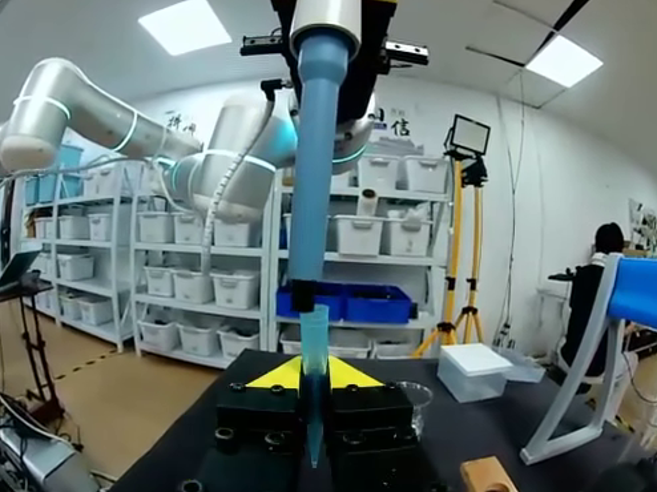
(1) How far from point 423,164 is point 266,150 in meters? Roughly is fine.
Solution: 1.6 m
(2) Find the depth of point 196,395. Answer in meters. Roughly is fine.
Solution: 1.5 m
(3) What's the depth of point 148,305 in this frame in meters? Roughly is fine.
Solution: 2.1 m
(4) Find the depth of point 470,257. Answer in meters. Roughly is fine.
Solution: 2.2 m
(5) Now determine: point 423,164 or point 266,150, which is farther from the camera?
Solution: point 423,164
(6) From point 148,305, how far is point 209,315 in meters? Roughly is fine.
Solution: 0.7 m
